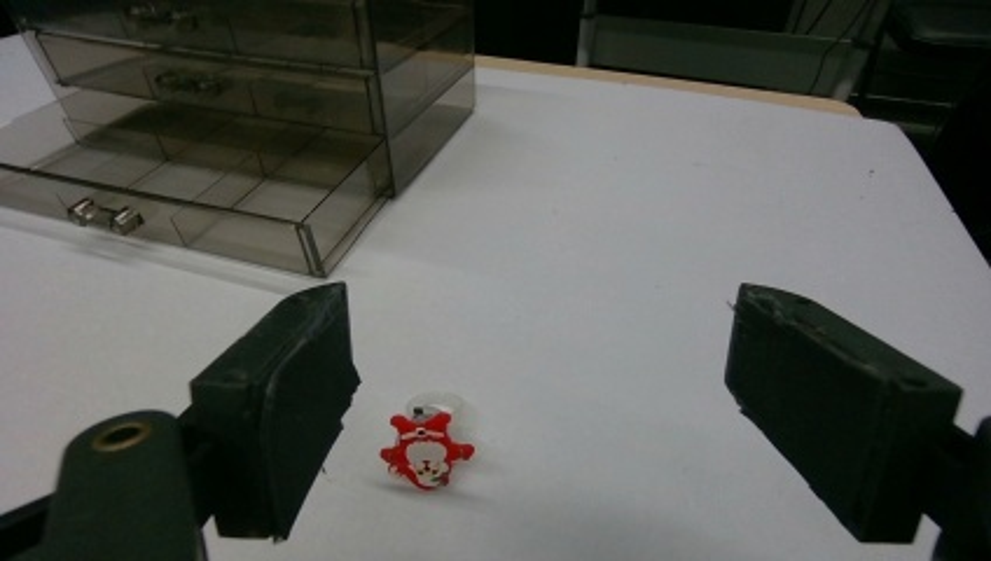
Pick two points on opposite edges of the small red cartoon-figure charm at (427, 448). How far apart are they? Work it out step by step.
Physical size ≈ 2.3 cm
Endpoints: (393, 417), (450, 469)
Size in pixels = √((450 - 393)² + (469 - 417)²) = 77 px
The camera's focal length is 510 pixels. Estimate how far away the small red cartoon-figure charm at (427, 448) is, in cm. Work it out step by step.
Distance from the camera = focal length · physical size / size in pixels = 510 · 2.3 / 77 = 15.2 cm
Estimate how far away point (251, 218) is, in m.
0.217
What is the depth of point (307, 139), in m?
0.329
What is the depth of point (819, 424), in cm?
7.4
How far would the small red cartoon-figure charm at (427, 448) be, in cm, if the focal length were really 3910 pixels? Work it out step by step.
Distance from the camera = focal length · physical size / size in pixels = 3910 · 2.3 / 77 = 116.8 cm
